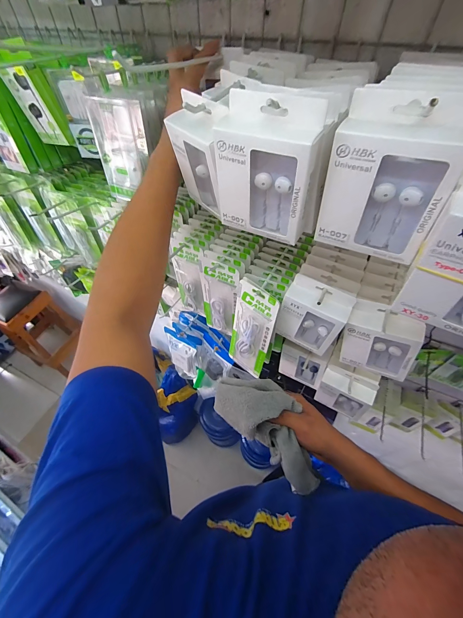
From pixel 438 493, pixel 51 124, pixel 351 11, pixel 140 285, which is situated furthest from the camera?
pixel 438 493

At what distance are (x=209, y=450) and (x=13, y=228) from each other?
1579mm

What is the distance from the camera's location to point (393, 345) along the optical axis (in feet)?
1.20

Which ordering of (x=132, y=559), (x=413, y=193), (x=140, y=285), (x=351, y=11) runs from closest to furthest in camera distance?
(x=132, y=559), (x=413, y=193), (x=140, y=285), (x=351, y=11)

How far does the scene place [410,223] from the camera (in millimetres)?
229

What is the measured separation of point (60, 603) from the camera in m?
0.13

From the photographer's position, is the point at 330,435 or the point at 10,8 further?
the point at 10,8

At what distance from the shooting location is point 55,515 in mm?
164

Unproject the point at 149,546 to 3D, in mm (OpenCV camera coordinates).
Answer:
(-49, 143, 158)

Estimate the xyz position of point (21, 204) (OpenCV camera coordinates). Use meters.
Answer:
(-0.539, -0.268, 0.677)

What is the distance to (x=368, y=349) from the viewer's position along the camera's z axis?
1.253 feet

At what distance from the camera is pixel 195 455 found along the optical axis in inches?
66.57

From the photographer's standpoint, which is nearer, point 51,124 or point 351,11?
point 351,11

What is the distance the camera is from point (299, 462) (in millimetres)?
375

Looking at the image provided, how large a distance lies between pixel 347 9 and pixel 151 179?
33.8 centimetres

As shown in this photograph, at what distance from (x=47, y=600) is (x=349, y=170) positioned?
0.33 m

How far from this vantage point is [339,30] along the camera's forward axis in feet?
1.17

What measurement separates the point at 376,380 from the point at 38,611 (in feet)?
1.63

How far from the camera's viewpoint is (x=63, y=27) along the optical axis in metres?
0.52

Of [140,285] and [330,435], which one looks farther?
[330,435]

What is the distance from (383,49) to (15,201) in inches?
33.16

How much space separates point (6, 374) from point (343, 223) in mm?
2777

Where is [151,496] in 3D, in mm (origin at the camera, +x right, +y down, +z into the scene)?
(-63, 148, 207)
